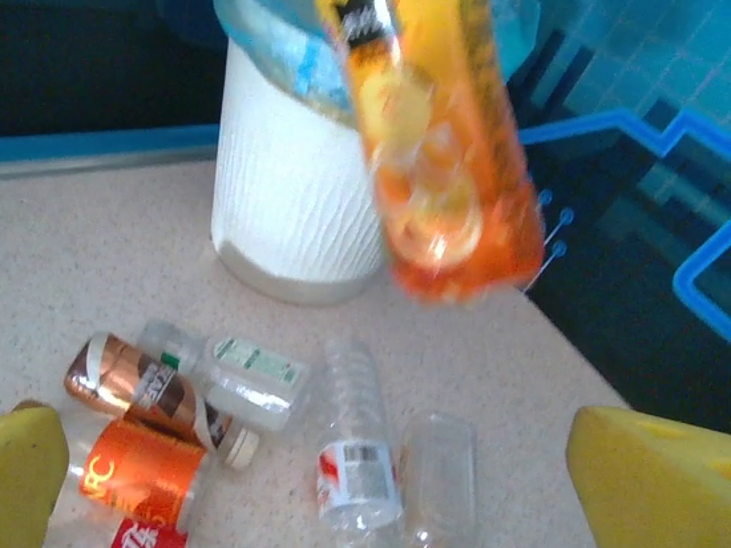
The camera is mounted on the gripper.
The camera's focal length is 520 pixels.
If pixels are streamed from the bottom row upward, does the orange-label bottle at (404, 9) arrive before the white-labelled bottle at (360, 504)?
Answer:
No.
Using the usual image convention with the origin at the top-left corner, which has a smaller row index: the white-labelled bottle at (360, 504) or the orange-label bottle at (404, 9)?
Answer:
The orange-label bottle.
